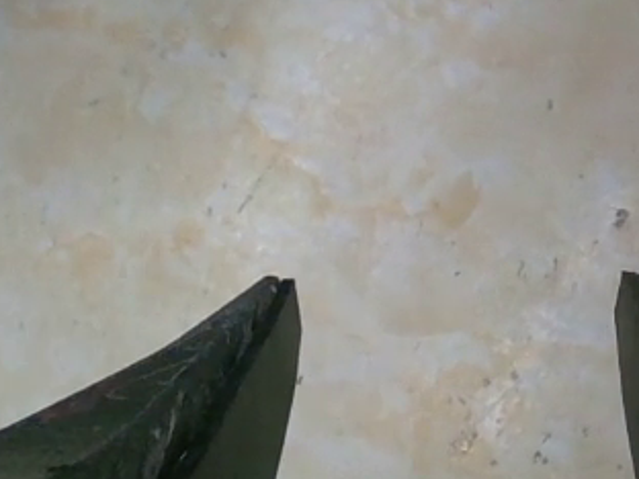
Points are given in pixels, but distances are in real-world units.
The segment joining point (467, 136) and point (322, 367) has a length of 4 inches.
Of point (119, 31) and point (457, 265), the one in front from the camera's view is point (457, 265).
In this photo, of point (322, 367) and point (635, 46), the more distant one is point (322, 367).
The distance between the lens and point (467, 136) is 12 inches.
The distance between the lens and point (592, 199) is 11 inches.
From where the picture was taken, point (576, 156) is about 11 inches away.
